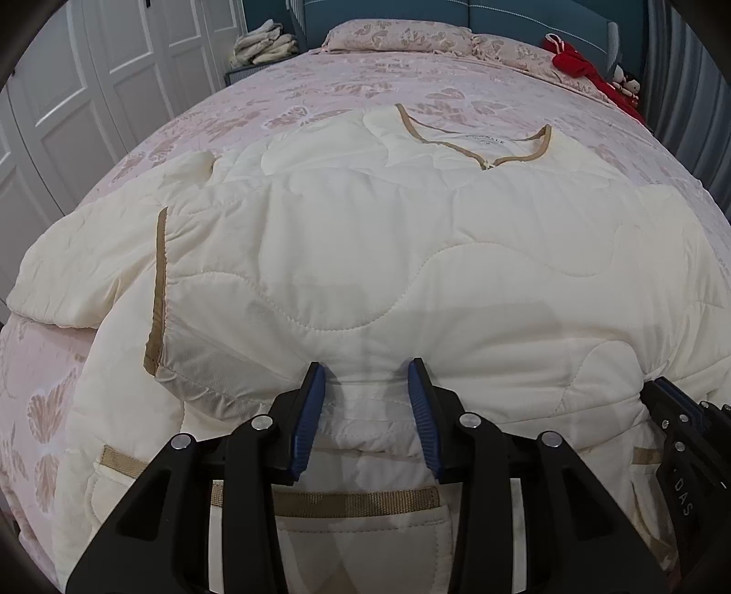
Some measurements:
> Identify whichever of the cream quilted jacket at (411, 255) and the pink patterned bedspread at (319, 92) lies farther from the camera.
The pink patterned bedspread.
> What's the depth of pixel (450, 455) in this frame, in centimetres?
6.5 cm.
> Judging from the image, how far is the cream quilted jacket at (411, 255) from the pink patterned bedspread at (319, 92), in centimetres?
46.4 cm.
> Pixel (297, 273) from pixel (574, 348), distance, in centimetres?
13.5 cm.
> Depth reading at pixel (500, 269), in centimetres?
12.7 cm.
> Compute the depth of pixel (361, 114) in camera coordinates. Measure in centimetres.
23.4 cm.
